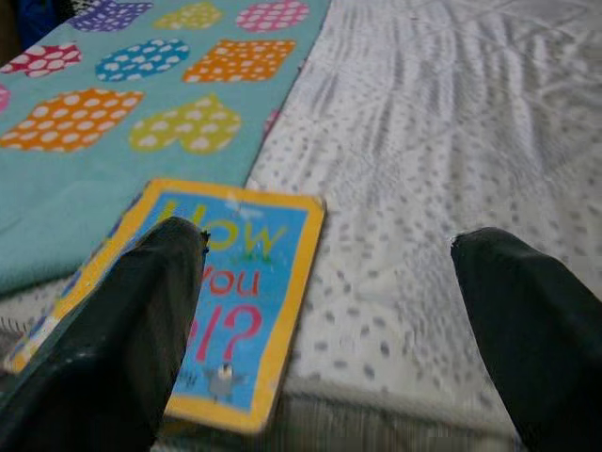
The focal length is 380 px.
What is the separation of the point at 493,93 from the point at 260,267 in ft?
1.098

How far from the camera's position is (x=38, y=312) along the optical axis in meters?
0.267

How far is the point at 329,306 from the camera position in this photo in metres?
0.258

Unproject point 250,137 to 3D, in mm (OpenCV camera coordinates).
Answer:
(-52, -90, 402)

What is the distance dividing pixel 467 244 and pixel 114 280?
78 mm

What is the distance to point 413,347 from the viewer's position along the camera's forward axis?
0.764ft

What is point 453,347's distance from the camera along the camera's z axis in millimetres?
231

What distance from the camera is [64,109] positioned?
486 mm

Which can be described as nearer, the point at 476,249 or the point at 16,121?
the point at 476,249

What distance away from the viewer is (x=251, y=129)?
16.23 inches

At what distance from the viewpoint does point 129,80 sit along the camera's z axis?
0.527 m

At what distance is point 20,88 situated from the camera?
536 mm

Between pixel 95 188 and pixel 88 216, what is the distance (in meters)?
0.040

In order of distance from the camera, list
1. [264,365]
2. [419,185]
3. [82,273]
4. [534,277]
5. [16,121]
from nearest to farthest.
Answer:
[534,277], [264,365], [82,273], [419,185], [16,121]

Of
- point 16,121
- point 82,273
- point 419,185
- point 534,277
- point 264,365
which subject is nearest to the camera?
point 534,277

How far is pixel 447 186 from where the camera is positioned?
32.7 cm

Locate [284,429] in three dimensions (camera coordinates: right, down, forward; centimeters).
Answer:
(-0.9, 12.0, 22.3)

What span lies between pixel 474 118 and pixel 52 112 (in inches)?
19.81

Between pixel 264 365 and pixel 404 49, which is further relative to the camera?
pixel 404 49

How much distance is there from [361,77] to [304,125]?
0.402 ft

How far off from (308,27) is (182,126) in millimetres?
301

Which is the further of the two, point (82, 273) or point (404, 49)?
point (404, 49)

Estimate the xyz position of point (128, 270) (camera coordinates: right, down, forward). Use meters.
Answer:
(-0.031, 0.009, 0.069)
